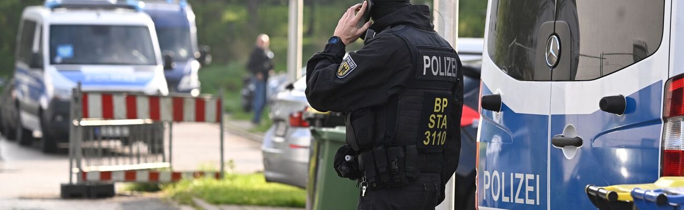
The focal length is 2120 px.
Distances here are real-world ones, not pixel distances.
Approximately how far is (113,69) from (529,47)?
20.8m

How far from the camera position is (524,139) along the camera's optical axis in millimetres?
9133

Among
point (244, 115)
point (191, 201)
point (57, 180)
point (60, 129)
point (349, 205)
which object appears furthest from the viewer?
point (244, 115)

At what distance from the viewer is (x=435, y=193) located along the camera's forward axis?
8695 mm

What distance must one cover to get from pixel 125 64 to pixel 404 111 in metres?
21.9

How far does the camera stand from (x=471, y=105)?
14055 mm

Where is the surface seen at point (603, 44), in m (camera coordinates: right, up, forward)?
(1.01, 0.23, 8.21)

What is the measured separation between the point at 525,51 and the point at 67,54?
21386 mm

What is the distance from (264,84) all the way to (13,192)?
20160mm

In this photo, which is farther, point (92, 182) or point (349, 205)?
point (92, 182)

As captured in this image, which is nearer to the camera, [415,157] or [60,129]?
[415,157]

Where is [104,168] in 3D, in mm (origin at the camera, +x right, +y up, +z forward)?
(-2280, -614, 20344)

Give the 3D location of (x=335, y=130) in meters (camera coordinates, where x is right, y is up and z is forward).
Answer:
(-0.03, -0.14, 11.55)

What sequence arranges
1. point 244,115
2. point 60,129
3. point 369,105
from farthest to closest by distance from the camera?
point 244,115 → point 60,129 → point 369,105

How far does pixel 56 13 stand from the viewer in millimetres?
30797

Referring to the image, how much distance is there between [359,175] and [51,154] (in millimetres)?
21537

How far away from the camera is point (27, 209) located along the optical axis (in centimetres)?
1792

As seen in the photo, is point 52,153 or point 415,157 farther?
point 52,153

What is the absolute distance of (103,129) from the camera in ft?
68.5

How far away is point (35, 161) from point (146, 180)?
7816mm

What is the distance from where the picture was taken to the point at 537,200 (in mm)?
8969

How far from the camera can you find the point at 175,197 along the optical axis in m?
19.4

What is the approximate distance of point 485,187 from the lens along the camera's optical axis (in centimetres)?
980
